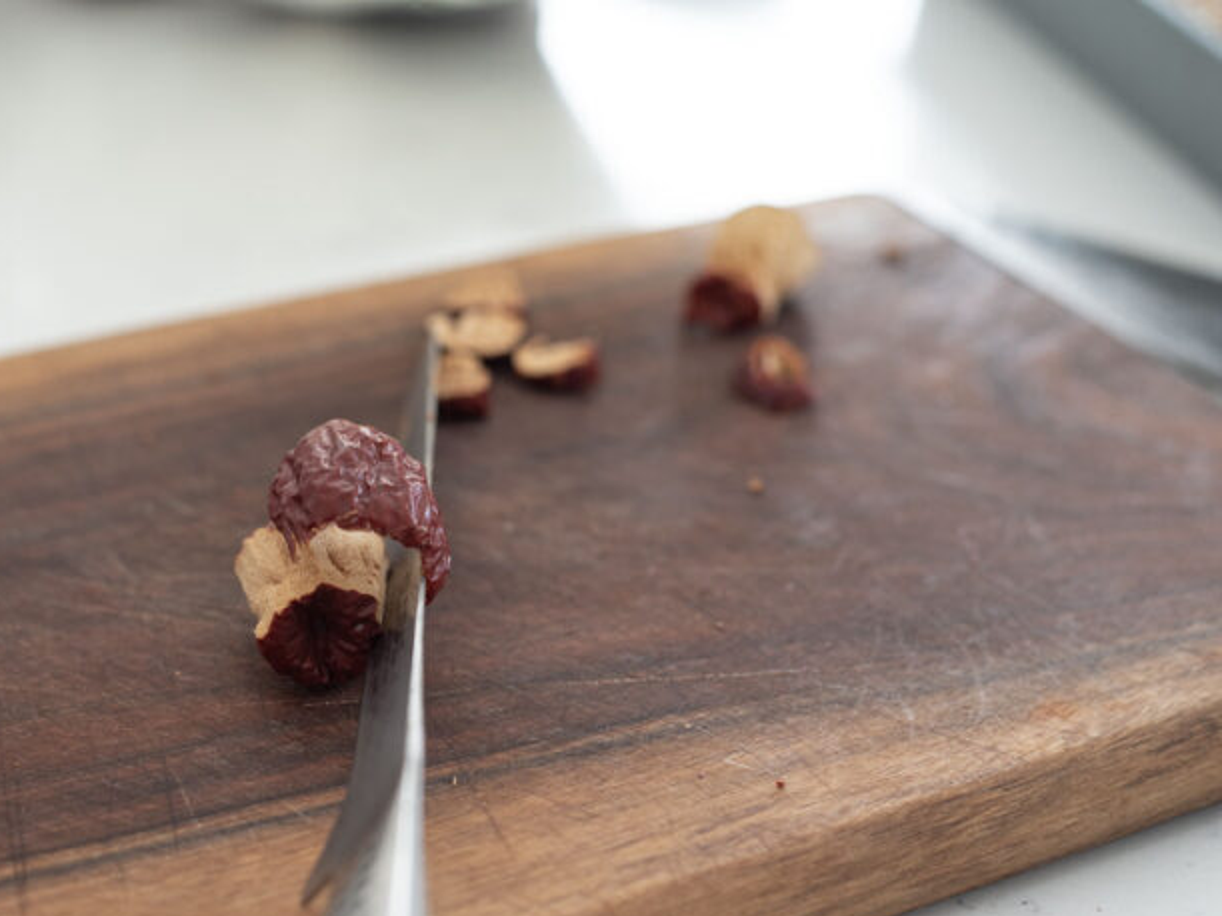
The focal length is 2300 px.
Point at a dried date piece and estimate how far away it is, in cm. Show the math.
Position in the image: (359, 493)
Edge pixels: (285, 459), (449, 541)
Apparent span = sqrt((449 - 285)^2 + (541 - 459)^2) = 183 px
Real span: about 2.8 cm
Depth = focal length * real span / apparent span = 2300 * 2.8 / 183 = 35.2 cm
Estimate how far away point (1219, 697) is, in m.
0.357
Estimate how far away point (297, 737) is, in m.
0.349
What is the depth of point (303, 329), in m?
0.441
